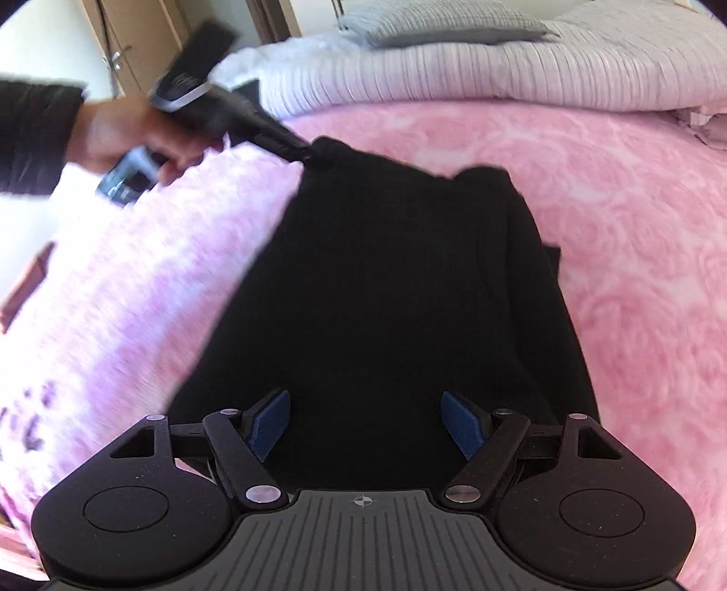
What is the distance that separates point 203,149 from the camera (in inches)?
8.76

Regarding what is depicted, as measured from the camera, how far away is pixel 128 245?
1.503ft

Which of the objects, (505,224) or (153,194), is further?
(153,194)

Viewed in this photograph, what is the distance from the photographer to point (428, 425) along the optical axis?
158 millimetres

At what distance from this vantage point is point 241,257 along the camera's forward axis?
13.98 inches

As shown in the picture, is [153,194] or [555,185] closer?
[555,185]

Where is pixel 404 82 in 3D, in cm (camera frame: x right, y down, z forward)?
(6.3, -41.0, 48.6)

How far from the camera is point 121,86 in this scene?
1094 mm

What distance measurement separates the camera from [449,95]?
488 millimetres

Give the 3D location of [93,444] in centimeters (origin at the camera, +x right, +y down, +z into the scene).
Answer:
(-28.6, 13.3, 24.6)

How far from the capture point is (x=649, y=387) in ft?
0.600

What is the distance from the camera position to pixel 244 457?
0.067m

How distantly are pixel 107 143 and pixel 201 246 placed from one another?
219mm

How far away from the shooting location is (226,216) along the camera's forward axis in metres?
0.418

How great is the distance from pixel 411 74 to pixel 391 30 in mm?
122

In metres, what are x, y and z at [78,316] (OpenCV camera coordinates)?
(-0.454, -0.001, 0.384)

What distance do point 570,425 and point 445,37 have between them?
0.656 m

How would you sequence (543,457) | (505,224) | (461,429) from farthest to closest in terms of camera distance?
(505,224) > (461,429) > (543,457)

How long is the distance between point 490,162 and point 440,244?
21.9 centimetres

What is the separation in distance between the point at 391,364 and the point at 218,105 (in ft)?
0.717

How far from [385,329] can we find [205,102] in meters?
0.209

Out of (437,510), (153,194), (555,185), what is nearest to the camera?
(437,510)

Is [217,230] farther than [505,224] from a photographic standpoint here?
Yes
